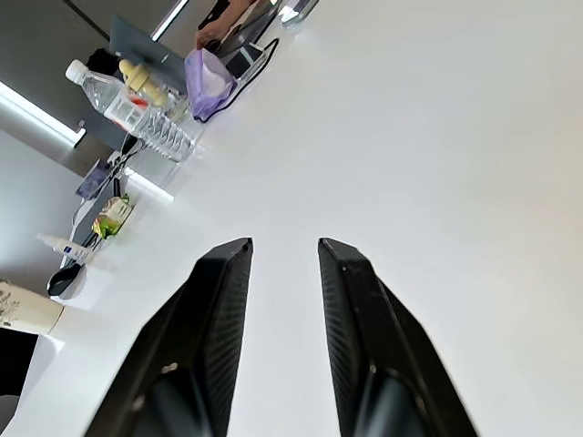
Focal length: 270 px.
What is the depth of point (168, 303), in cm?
6.4
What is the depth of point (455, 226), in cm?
15.8
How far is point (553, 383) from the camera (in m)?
0.105
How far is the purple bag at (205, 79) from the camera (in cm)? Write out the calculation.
True size ≈ 10.9 cm
Edge pixels: (187, 95), (223, 65)
Size in the image = √((223 - 187)² + (95 - 65)²) = 47 px
Distance from the camera = focal length · true size / size in the image = 270 · 10.9 / 47 = 62.6 cm
